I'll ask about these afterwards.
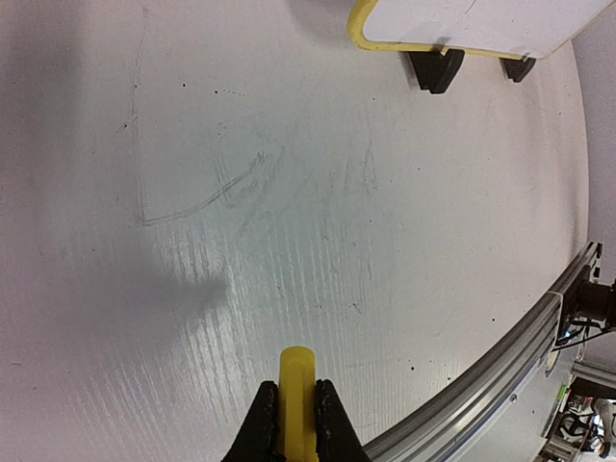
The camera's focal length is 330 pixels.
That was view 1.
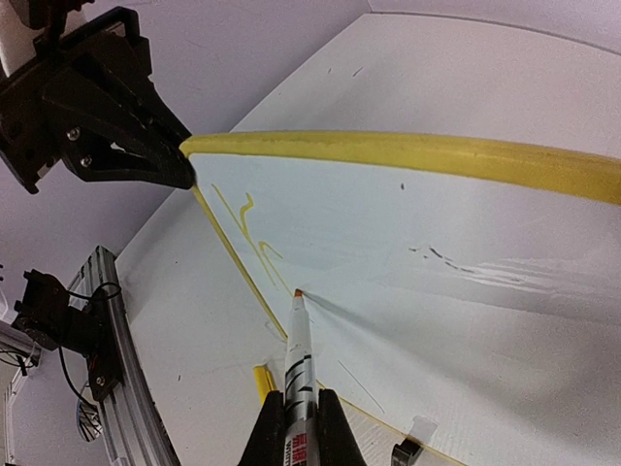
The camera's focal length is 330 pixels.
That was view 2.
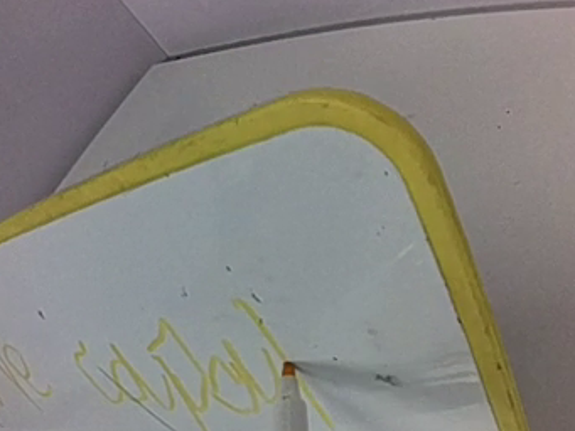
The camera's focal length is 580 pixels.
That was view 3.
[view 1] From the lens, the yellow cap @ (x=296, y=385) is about 8.5 centimeters away.
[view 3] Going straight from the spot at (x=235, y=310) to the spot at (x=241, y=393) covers 3.1 centimeters.
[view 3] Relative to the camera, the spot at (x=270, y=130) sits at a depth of 10.4 centimeters.
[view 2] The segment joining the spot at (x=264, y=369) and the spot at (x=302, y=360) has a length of 20.5 centimeters.
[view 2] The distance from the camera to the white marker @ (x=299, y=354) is 10.6 centimeters.
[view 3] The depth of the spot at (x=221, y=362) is 14.8 centimeters.
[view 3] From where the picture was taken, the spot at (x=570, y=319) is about 27.2 centimeters away.
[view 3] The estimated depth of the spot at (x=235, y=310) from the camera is 13.4 centimeters.
